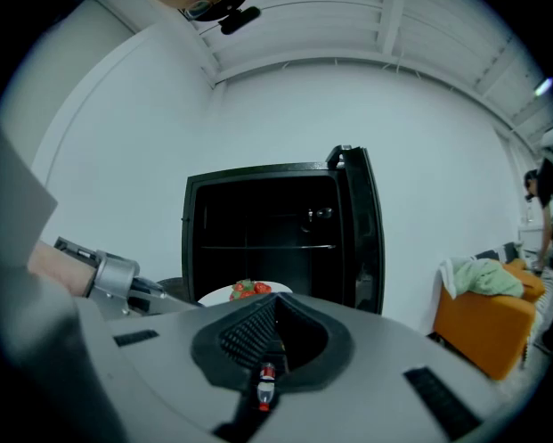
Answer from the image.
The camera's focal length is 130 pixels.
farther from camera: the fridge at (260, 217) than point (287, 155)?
Nope
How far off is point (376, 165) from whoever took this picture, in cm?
About 70.7 centimeters
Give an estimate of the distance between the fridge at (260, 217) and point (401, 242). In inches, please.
About 32.2 inches
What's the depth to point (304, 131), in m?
About 0.852 meters
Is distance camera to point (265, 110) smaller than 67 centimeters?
Nope
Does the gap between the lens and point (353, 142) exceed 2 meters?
Nope
